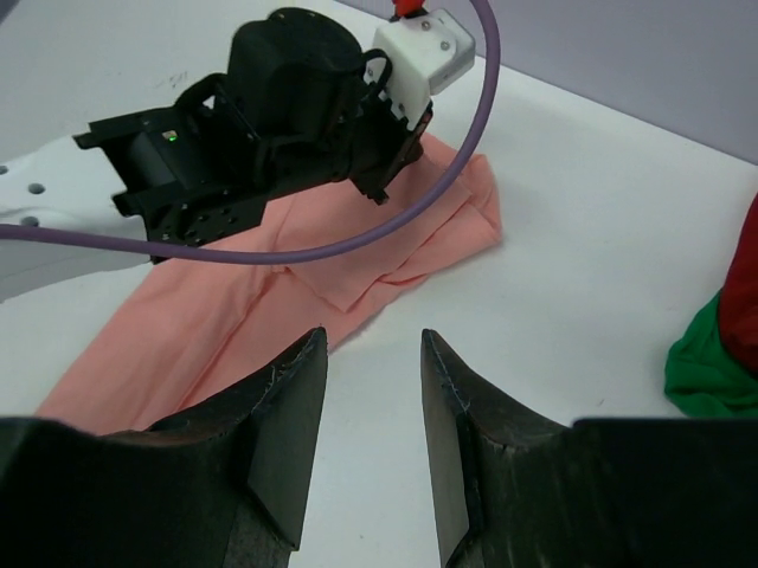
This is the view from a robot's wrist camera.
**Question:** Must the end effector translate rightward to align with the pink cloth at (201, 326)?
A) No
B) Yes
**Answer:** A

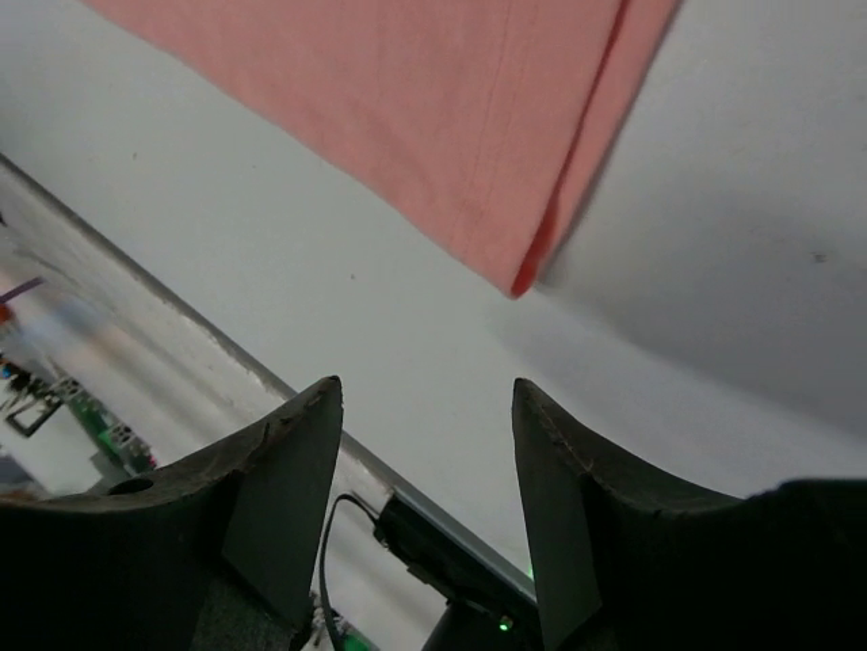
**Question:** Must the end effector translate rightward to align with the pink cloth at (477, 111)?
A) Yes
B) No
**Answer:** A

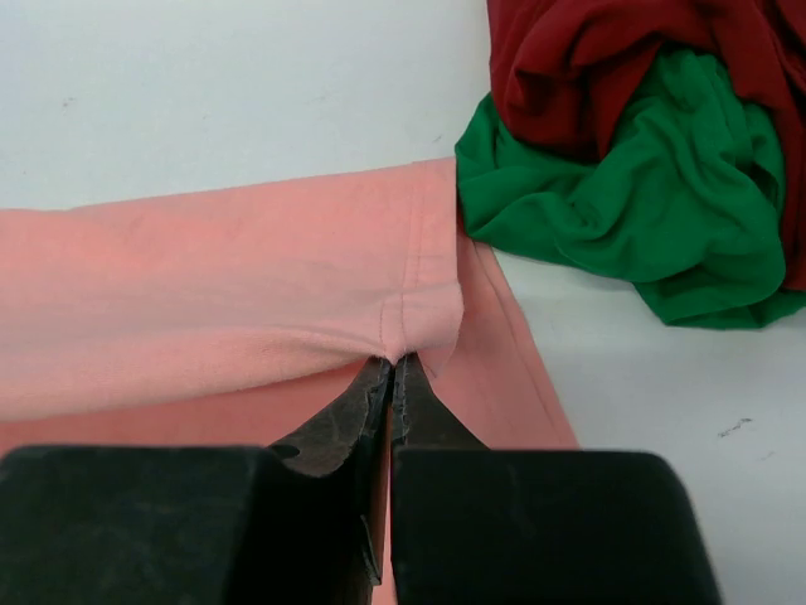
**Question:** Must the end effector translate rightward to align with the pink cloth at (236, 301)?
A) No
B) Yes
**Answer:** A

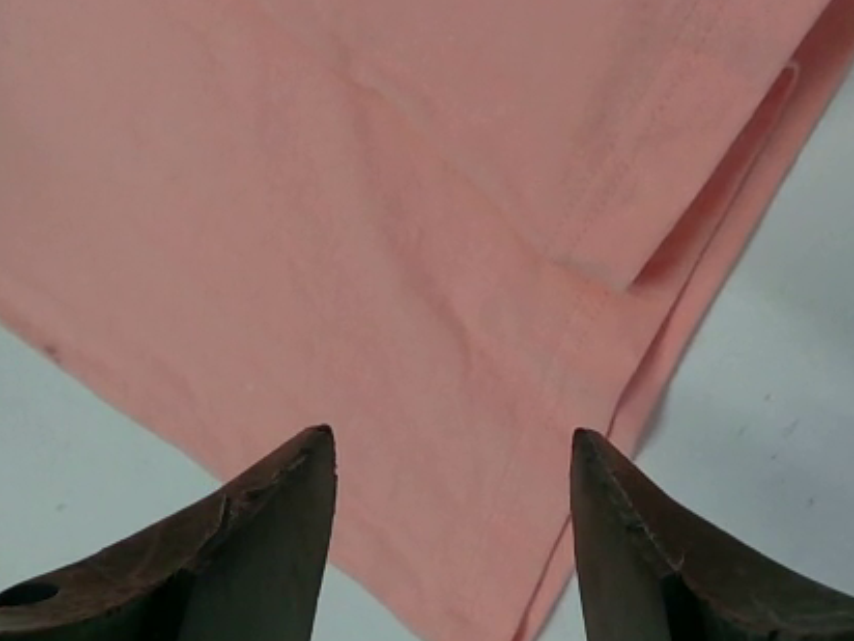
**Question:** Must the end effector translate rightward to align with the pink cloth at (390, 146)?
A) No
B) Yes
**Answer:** A

